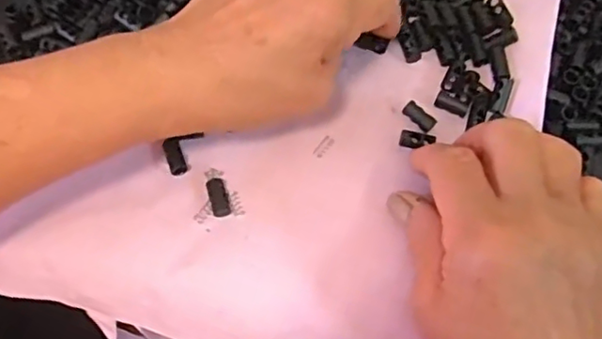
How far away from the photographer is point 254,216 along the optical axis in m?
0.30

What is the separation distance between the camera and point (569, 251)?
0.24 metres

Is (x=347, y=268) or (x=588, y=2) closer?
(x=347, y=268)

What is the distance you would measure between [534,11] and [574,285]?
0.544ft

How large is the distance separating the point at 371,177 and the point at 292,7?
10.0 cm

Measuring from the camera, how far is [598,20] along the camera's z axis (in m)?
0.34

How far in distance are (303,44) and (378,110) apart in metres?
0.09

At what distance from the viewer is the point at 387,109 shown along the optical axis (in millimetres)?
329

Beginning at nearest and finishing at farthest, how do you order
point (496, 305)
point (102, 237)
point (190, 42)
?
point (496, 305)
point (190, 42)
point (102, 237)

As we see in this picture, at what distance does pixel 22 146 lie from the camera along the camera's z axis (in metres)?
0.23

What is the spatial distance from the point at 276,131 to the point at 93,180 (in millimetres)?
97

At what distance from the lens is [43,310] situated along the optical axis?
0.42 m

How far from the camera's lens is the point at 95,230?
287mm

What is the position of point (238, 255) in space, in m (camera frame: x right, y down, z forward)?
(-0.031, 0.042, 0.290)

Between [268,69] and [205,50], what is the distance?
0.03m

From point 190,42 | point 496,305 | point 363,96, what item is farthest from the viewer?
point 363,96

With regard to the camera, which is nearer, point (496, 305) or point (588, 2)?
point (496, 305)

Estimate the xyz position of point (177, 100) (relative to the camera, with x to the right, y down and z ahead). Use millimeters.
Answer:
(-52, -29, 250)

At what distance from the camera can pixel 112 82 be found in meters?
0.24

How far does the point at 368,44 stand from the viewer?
34.0 cm

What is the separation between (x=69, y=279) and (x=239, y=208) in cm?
8.9

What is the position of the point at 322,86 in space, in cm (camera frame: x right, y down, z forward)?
(1.0, -3.8, 27.4)

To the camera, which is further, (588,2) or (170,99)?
(588,2)
